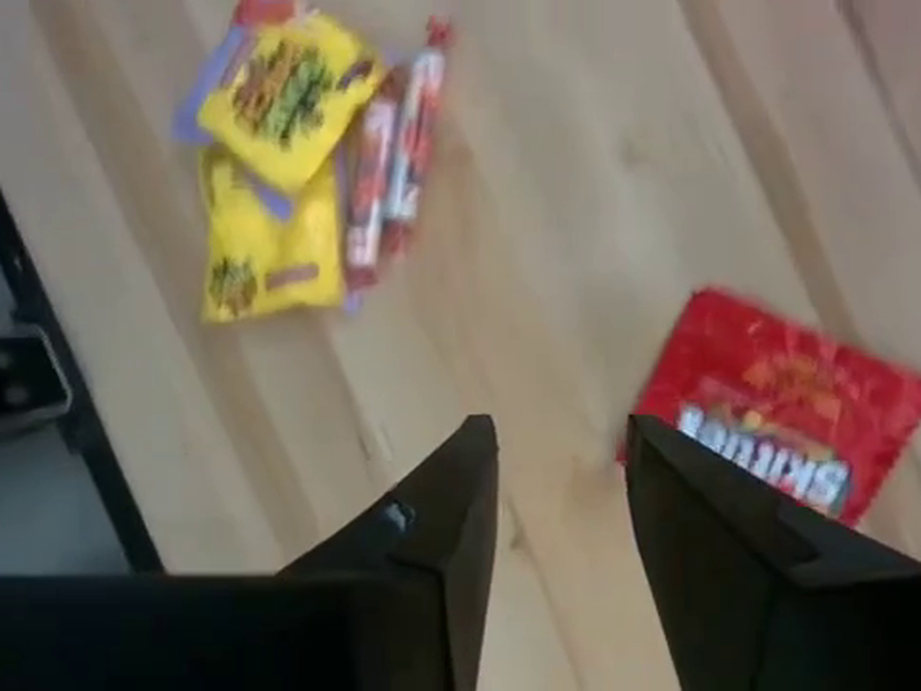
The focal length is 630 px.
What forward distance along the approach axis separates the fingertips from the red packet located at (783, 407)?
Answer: 95 millimetres
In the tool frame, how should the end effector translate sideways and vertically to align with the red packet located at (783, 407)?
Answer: 80 millimetres right and 40 millimetres down
